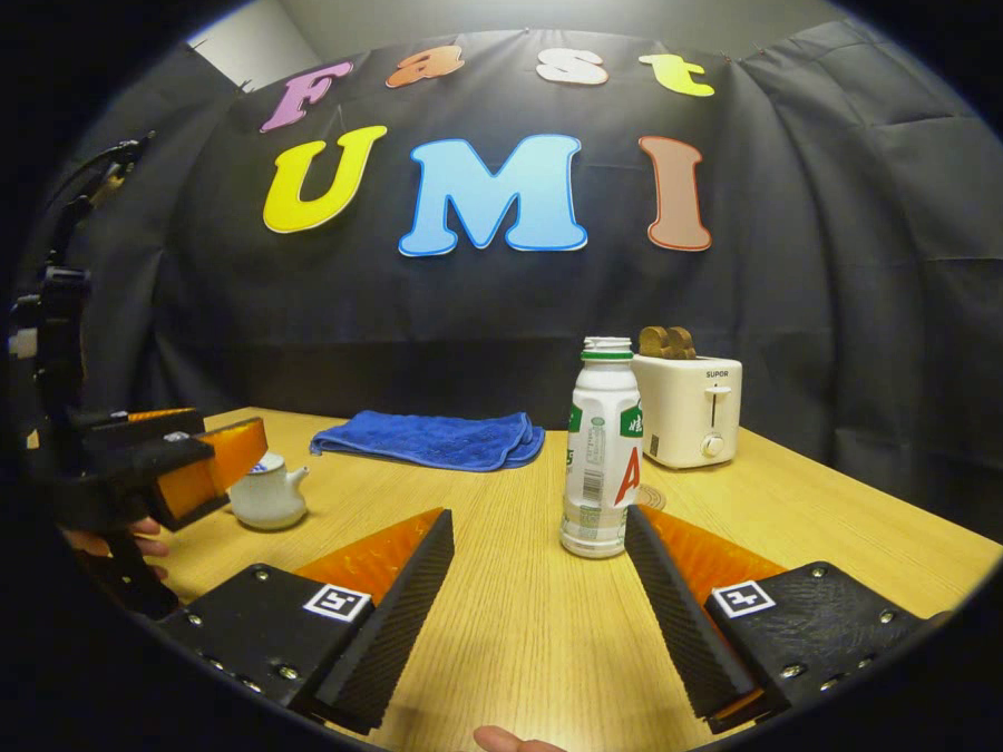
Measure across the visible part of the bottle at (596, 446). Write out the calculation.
True span ~ 5.4 cm
Edge pixels: (568, 444), (641, 450)
Span in the image = sqrt((641 - 568)**2 + (450 - 444)**2) = 73 px
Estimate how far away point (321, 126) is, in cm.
59.1
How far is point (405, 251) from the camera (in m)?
0.596
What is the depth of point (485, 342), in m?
0.626
